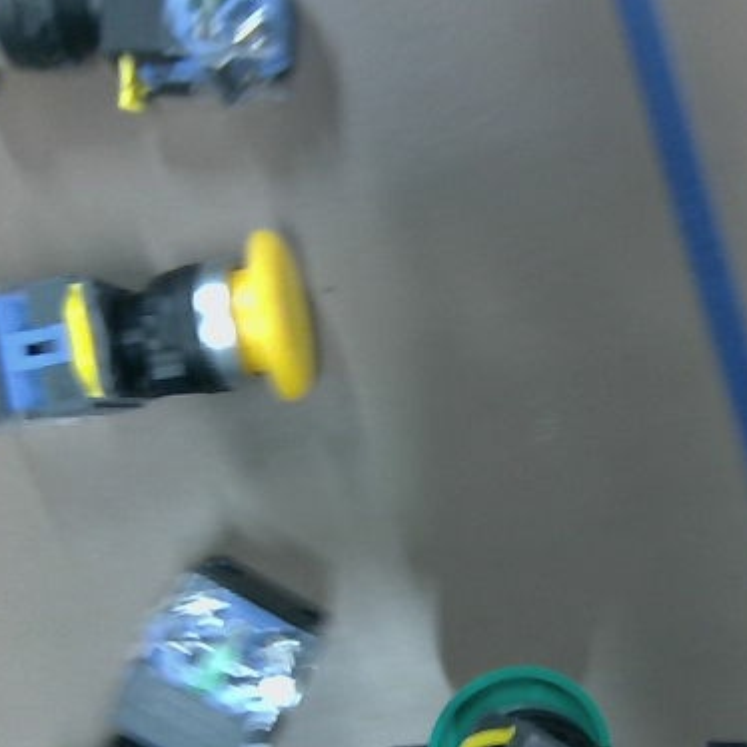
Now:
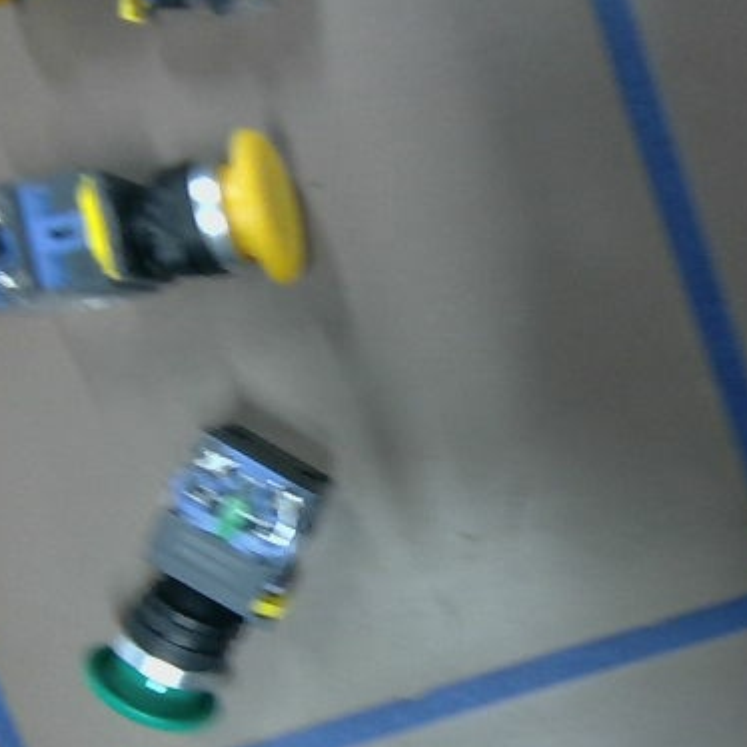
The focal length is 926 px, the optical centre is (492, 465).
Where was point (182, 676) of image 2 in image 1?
moved
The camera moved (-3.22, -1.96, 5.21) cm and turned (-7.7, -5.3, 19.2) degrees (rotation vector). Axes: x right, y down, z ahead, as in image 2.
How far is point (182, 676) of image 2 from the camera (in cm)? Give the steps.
In image 1: it moved, so can't triangulate
Depth: about 25.6 cm
